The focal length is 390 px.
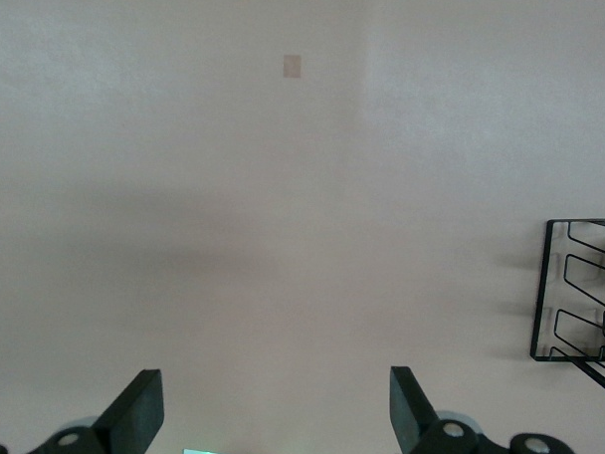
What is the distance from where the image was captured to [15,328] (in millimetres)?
612

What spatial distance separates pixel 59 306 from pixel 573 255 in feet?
2.608

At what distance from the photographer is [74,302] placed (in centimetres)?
60.1

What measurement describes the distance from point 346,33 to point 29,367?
71.4 centimetres

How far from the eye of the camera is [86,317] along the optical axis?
23.85 inches

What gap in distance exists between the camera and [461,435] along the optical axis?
100mm

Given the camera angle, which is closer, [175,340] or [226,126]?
[226,126]

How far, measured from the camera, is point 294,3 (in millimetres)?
507

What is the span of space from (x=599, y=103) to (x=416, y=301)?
14.72 inches

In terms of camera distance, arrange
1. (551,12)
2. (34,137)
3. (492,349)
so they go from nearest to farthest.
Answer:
1. (551,12)
2. (34,137)
3. (492,349)

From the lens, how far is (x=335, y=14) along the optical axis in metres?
0.509

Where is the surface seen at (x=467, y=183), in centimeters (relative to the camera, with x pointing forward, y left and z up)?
(55.3, -23.7, 6.2)

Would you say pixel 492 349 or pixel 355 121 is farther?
pixel 492 349

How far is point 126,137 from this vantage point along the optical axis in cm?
54.7

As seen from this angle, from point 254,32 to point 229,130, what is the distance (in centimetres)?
13.4

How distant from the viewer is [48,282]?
0.595 m

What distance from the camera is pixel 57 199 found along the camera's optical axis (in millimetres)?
567

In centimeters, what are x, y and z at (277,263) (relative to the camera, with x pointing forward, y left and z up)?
(58.2, 3.8, -5.5)

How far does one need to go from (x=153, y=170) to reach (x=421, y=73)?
39.9 centimetres

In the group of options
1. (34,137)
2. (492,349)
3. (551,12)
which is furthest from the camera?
(492,349)

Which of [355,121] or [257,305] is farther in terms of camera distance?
[257,305]

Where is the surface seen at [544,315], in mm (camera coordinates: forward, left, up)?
(593, -377, -137)

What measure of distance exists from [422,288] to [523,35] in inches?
14.74
